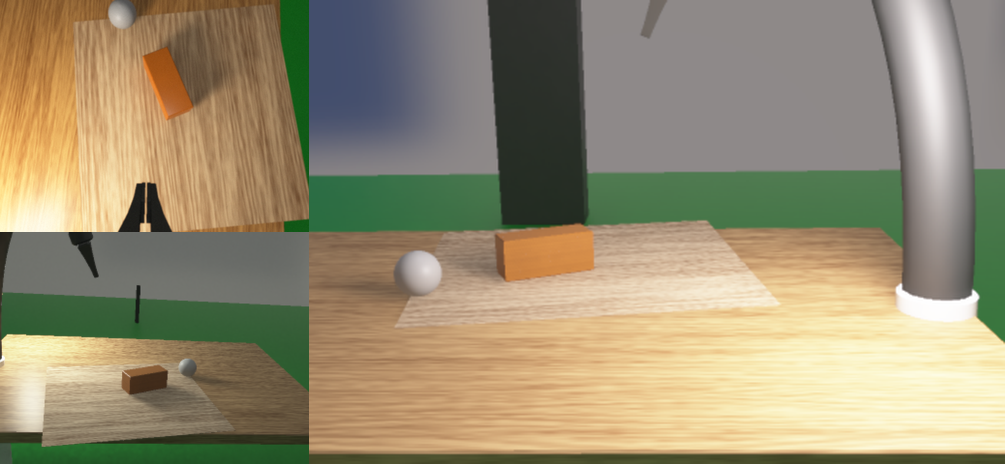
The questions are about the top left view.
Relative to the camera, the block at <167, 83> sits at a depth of thirty-eight centimetres.
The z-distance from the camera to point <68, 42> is forty-five centimetres.
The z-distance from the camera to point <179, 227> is forty centimetres.
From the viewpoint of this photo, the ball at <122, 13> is forty centimetres away.
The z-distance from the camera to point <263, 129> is forty-two centimetres.
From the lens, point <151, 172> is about forty-one centimetres away.
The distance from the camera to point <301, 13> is one hundred sixteen centimetres.
